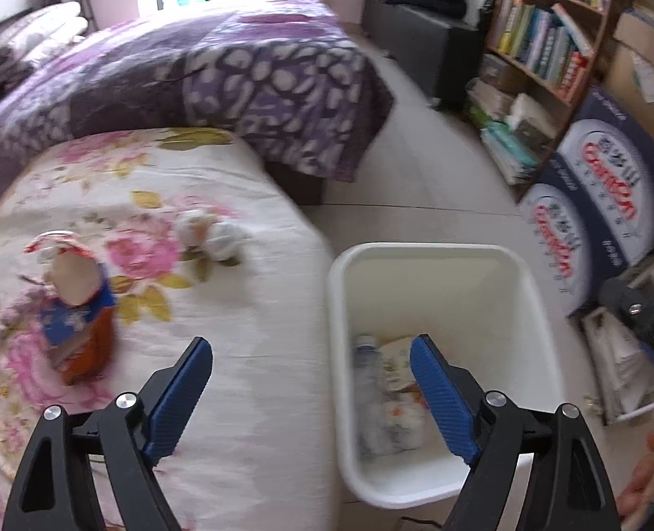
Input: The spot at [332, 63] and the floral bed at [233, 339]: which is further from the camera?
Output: I'd go with the spot at [332, 63].
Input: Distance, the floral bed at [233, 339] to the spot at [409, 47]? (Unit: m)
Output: roughly 1.429 meters
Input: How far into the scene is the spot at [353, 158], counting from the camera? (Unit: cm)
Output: It's roughly 49.2 centimeters from the lens.
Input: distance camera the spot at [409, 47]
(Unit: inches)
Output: I'd say 40.9 inches.
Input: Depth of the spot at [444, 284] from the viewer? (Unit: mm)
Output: The depth is 307 millimeters.
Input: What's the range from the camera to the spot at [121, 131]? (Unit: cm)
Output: Approximately 35.3 centimeters.
